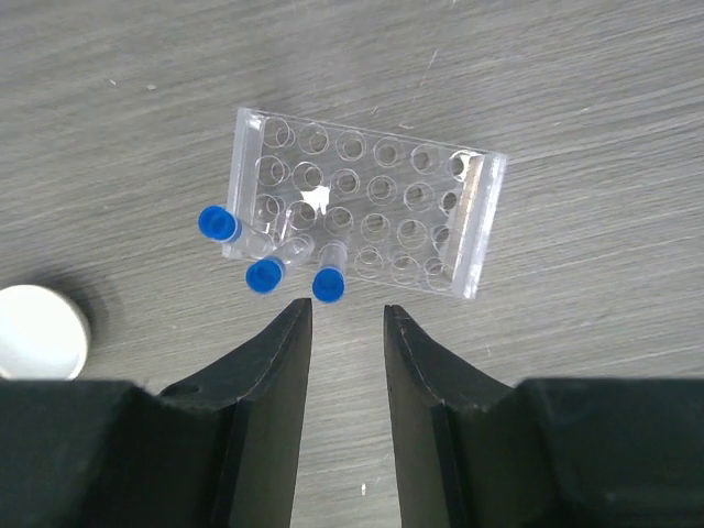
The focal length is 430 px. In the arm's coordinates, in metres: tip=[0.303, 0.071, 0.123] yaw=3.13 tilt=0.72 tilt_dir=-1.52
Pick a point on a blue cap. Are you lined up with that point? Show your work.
Blue cap: pixel (328, 283)
Spot straight below the gripper: (359, 265)
Gap right in the image ≈ -0.008 m
Gap up in the image ≈ 0.007 m (measured parallel to the ground, though from here the point appears below the landing spot)
Image right, in the arm's axes = (cos(yaw), sin(yaw)) = (cos(3.13), sin(3.13)) = (-1.000, 0.012)
Image up, in the arm's axes = (-sin(yaw), cos(yaw)) = (-0.012, -1.000)
Move = gap right × image right + gap up × image up = -0.008 × (-1.000, 0.012) + 0.007 × (-0.012, -1.000) = (0.008, -0.007) m
New position = tip + move = (0.303, 0.071) + (0.008, -0.007) = (0.311, 0.064) m
Length of the move = √(0.008² + (-0.007)²) = 0.011 m
Lined up (within 0.02 m)? 0.011 < 0.02, so yes
